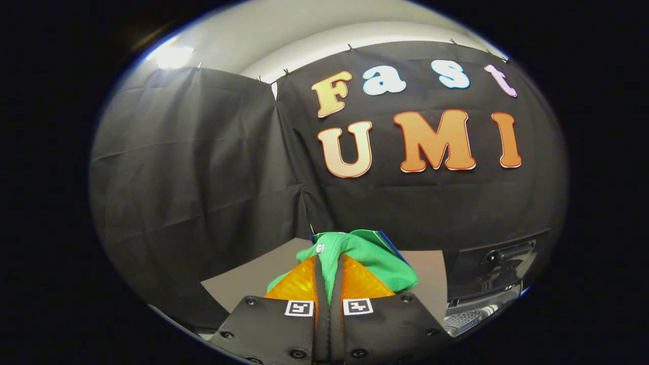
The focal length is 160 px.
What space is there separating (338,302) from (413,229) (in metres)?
0.841

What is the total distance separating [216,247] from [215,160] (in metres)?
0.452

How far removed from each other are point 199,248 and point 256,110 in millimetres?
916

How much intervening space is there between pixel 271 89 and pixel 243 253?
1231 millimetres

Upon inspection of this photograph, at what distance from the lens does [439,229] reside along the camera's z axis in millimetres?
677

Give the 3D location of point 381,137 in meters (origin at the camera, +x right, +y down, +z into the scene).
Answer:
(0.264, -0.280, 0.764)

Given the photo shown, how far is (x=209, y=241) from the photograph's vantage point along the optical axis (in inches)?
20.78

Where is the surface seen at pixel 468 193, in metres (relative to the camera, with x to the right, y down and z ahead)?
(0.679, 0.045, 0.576)

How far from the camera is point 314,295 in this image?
7.7 cm

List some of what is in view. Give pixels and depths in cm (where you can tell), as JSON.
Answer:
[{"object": "black cloth wall", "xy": [192, 167], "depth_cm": 49.9}, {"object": "green garment", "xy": [375, 258]}, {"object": "washing machine", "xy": [487, 284]}]

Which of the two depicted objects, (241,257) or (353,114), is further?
(353,114)

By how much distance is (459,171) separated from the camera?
0.590m

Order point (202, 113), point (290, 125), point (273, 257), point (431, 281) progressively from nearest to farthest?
point (431, 281)
point (273, 257)
point (202, 113)
point (290, 125)

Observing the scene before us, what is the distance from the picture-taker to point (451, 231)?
640mm

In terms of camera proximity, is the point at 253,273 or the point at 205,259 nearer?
the point at 253,273

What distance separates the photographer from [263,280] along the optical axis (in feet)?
0.997

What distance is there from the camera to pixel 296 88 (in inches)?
37.60

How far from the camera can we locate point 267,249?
79.5cm
